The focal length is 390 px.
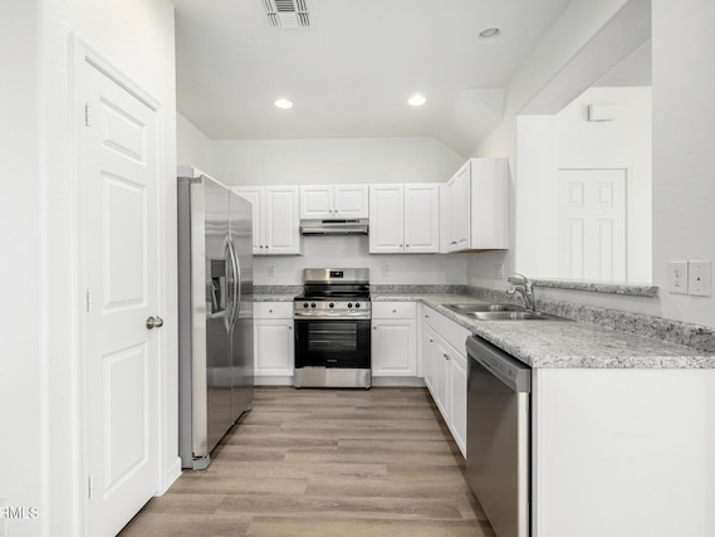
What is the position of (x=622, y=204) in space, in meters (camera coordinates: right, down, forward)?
(2.53, -0.61, 3.76)

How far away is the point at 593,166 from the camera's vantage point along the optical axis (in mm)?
3719

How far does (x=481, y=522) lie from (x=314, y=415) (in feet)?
5.48

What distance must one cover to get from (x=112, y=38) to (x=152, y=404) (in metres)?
1.79

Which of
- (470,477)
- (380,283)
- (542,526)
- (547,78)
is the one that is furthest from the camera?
(380,283)

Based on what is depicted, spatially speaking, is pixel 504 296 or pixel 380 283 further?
pixel 380 283

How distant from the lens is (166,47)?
223 cm

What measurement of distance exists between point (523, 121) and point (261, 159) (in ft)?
9.58

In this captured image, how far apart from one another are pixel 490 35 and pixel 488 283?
2.08m

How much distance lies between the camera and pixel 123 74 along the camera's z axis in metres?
1.80

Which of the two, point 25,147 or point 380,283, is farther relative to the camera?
point 380,283

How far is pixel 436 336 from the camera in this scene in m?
3.22

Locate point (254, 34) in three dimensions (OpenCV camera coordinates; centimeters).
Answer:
(-67, -151, 251)

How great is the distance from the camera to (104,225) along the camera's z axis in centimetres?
168

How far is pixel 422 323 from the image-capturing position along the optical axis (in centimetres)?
393

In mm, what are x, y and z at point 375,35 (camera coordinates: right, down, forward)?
(114, -1520, 2547)

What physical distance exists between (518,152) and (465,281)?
6.06 ft

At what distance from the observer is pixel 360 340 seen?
390 centimetres

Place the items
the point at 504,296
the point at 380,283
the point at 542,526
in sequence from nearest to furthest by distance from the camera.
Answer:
the point at 542,526, the point at 504,296, the point at 380,283

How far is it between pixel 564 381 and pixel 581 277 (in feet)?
9.47

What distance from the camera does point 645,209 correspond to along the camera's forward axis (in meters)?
3.73

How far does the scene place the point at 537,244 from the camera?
305 cm

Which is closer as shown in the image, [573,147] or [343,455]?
[343,455]
